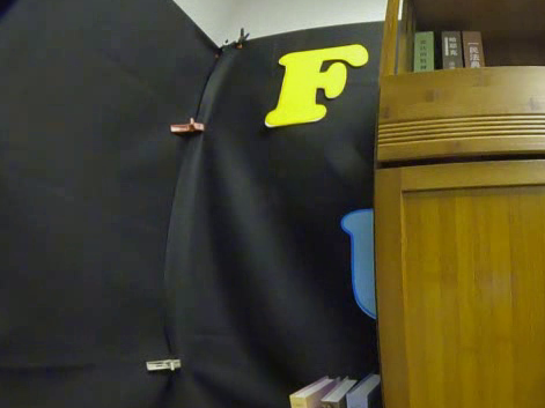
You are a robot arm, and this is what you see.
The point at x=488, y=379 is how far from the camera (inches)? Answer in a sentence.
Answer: Measured from the camera, the point at x=488, y=379 is 11.5 inches away.
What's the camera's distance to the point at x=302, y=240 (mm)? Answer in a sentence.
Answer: The camera sees the point at x=302, y=240 at a depth of 887 millimeters.
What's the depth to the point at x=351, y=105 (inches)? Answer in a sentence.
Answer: Measured from the camera, the point at x=351, y=105 is 36.4 inches away.
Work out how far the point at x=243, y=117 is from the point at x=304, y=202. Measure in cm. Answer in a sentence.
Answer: A string stretched from the point at x=243, y=117 to the point at x=304, y=202 would measure 36.3 centimeters.
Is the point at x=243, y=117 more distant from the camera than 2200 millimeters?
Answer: nope
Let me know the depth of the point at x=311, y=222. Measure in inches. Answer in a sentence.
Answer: Measured from the camera, the point at x=311, y=222 is 35.0 inches away.
